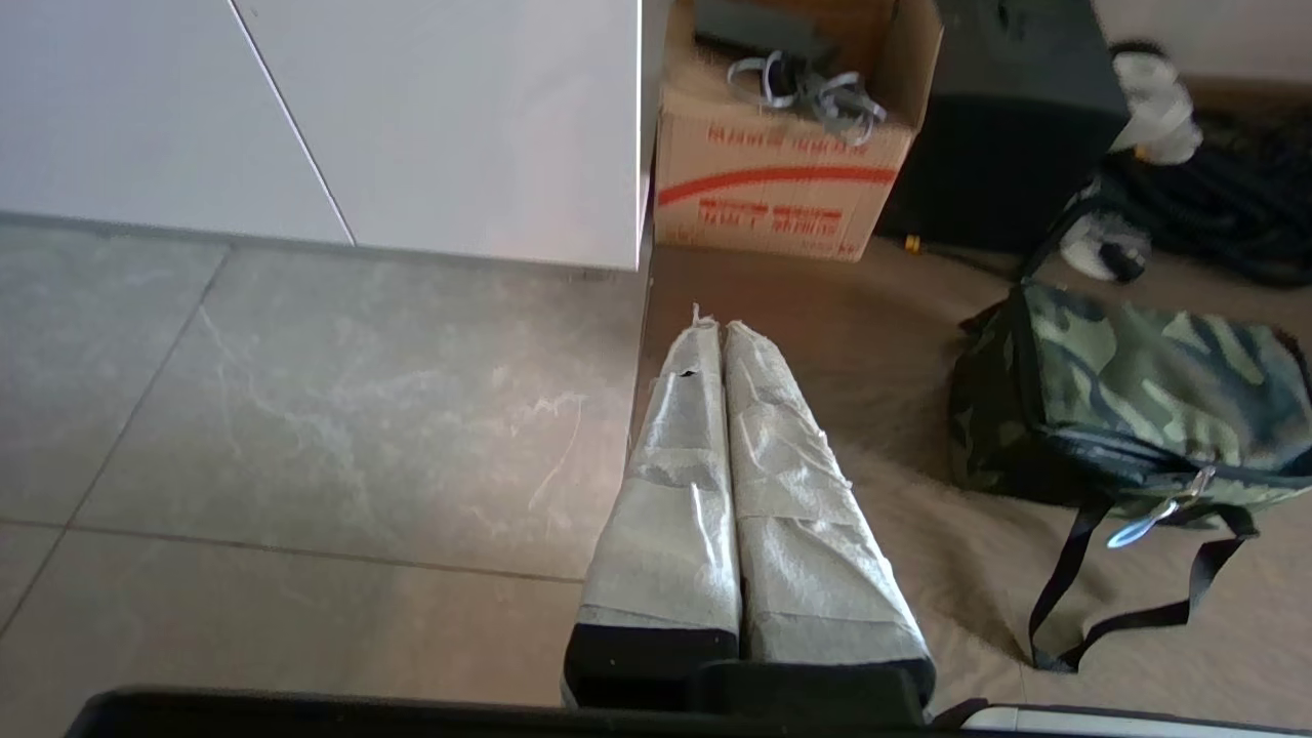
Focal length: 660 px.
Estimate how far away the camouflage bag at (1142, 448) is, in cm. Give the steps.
Physical span ≈ 35.0 cm
Endpoints: (1077, 295), (1204, 591)
Span in pixels = sqrt((1204 - 1077)^2 + (591 - 295)^2) = 322 px
Distance from the camera = focal length * physical span / span in pixels = 660 * 35.0 / 322 = 71.7 cm
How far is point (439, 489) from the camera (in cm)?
77.8
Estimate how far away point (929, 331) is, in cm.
93.2
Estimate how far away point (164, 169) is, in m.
0.752
